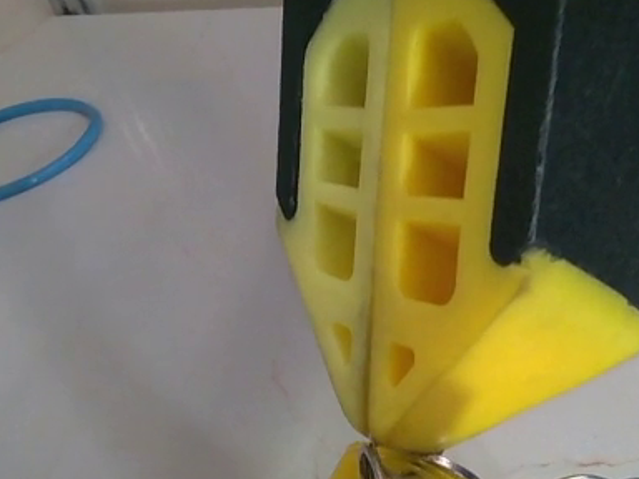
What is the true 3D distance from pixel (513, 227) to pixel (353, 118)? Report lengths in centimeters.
3.2
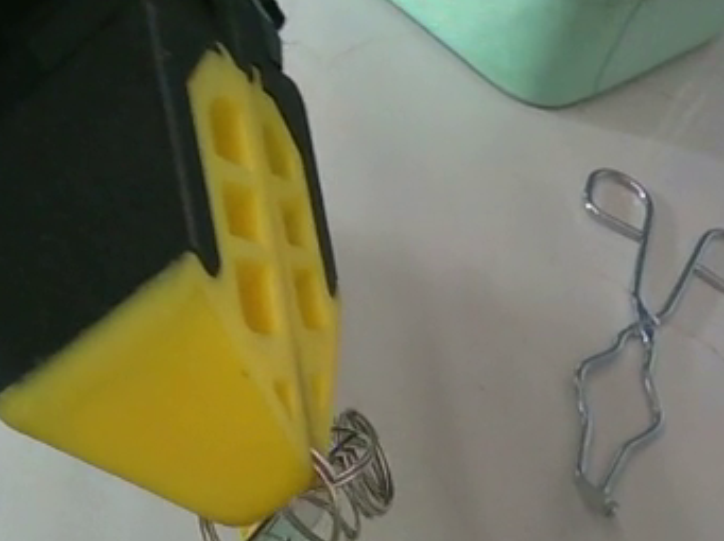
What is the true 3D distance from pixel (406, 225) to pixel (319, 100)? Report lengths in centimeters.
9.3
